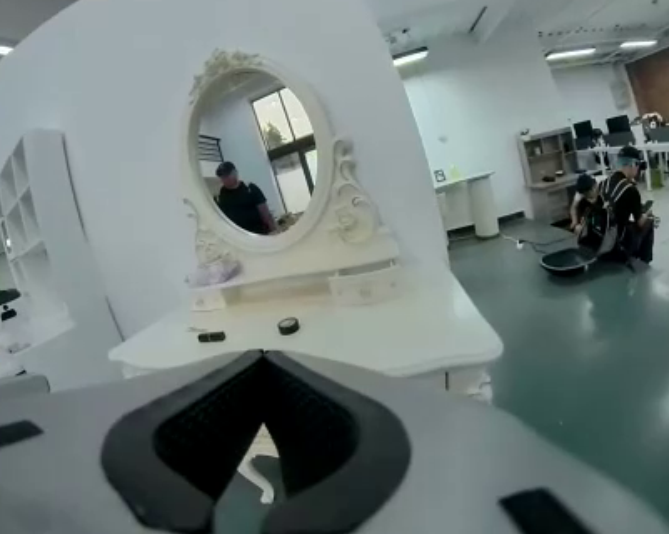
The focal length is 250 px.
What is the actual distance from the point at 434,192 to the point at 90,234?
163.8cm

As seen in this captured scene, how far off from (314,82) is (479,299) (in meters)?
1.952

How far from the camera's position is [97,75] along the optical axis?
0.642 m

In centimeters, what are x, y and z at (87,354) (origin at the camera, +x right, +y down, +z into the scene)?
(-127.0, 54.3, 93.7)

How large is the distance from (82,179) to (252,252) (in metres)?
1.112

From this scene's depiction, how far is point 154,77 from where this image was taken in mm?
637

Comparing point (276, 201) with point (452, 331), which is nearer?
point (452, 331)

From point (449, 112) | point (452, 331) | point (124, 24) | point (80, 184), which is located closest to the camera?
point (452, 331)

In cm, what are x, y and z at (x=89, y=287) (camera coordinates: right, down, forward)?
(-132.7, 17.4, 99.3)

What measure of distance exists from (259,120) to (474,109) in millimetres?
3311

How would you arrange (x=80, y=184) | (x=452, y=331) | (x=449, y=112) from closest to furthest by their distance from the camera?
1. (x=452, y=331)
2. (x=80, y=184)
3. (x=449, y=112)

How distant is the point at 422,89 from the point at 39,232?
4.032m

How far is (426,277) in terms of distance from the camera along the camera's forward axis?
0.669 metres

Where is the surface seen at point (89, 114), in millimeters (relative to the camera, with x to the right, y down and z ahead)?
(-1179, -735, 717)

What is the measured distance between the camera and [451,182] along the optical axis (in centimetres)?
302.7

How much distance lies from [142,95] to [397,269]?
1123mm

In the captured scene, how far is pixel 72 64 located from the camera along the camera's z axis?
0.614m

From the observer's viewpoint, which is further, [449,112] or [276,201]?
[449,112]

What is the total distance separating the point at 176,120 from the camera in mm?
694

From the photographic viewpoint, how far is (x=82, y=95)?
68.2cm

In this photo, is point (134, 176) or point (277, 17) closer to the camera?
point (277, 17)

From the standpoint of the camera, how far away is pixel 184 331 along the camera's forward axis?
2.197 ft

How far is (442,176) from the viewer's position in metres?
3.119
